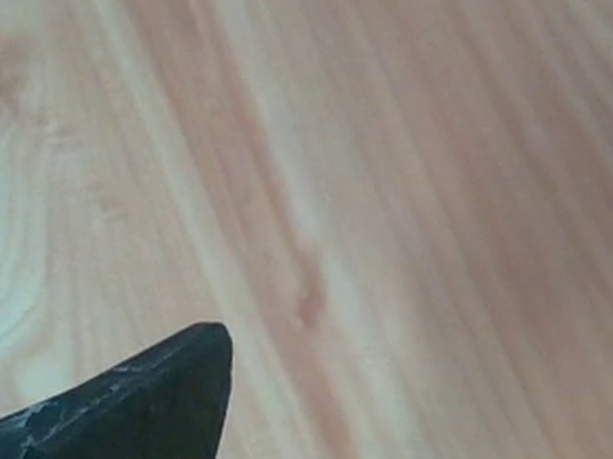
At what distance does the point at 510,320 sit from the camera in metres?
0.211

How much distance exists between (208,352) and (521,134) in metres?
0.114

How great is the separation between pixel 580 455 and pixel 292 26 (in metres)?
0.138

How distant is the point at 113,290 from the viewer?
0.749 ft

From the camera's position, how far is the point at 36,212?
0.235 meters

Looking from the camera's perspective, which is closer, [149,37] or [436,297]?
[436,297]

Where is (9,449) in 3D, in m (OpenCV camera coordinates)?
(-0.032, 0.024, 0.097)

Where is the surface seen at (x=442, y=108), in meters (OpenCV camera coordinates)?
(0.037, -0.033, 0.222)

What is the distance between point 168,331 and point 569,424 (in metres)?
0.107

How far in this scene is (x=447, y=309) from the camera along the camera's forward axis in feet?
0.702

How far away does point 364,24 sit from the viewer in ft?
0.750

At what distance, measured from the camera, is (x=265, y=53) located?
23.2 centimetres

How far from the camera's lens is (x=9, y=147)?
0.782 feet

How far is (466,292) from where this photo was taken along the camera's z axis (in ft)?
0.702

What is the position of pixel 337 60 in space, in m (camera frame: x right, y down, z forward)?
(0.009, -0.046, 0.228)

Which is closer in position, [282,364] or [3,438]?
[3,438]

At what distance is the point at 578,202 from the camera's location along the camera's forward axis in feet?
0.698

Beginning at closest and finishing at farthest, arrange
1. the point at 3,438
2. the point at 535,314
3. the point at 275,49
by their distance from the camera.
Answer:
the point at 3,438, the point at 535,314, the point at 275,49

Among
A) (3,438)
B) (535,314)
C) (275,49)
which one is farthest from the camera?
(275,49)

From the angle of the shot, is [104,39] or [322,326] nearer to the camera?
[322,326]

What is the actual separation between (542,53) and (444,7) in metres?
0.030

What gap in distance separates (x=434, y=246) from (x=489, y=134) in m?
0.034

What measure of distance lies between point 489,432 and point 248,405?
63 millimetres
